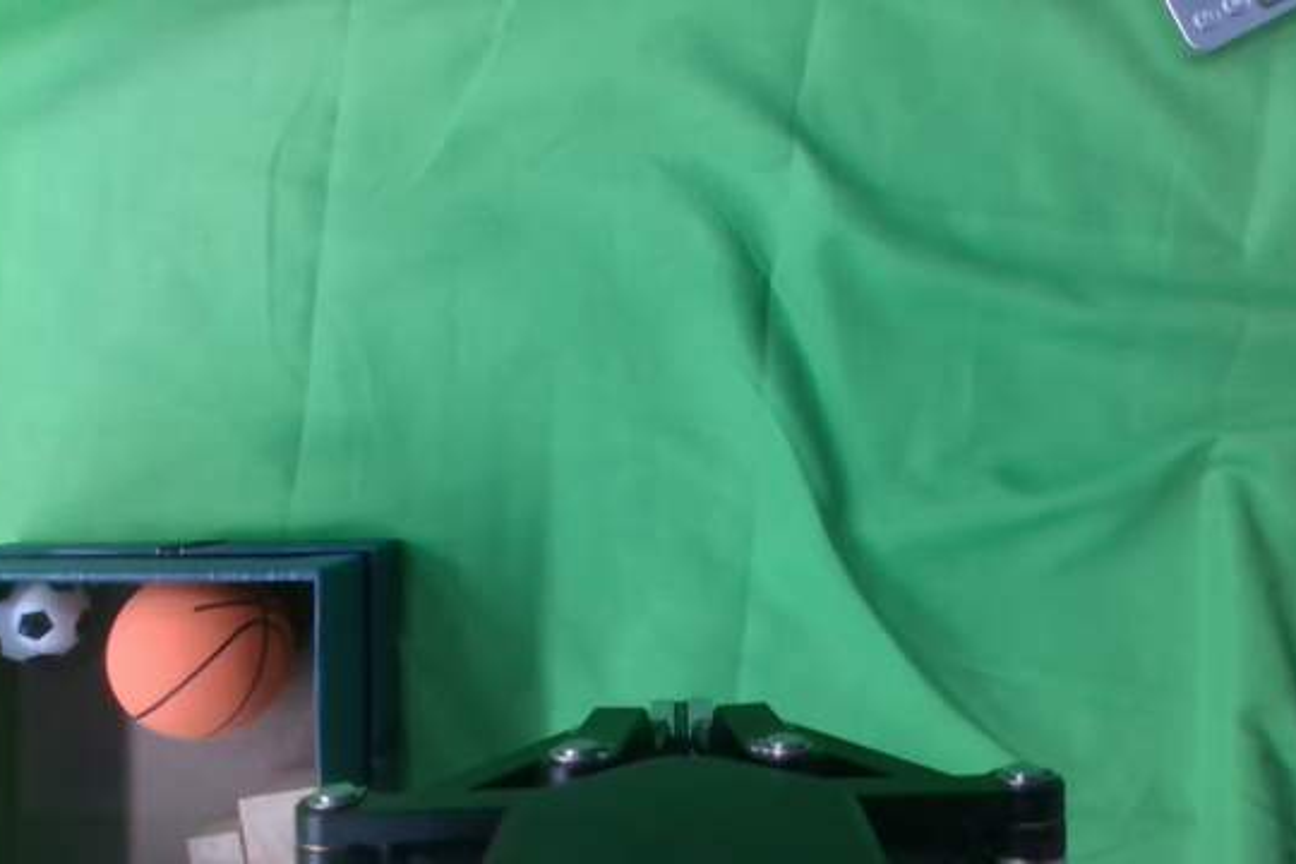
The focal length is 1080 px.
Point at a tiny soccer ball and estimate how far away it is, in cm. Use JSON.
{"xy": [32, 622], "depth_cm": 37.8}
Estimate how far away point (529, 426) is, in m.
0.425
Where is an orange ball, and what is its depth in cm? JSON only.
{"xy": [200, 658], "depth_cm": 35.4}
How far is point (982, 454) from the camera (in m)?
0.425
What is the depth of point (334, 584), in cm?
35.1
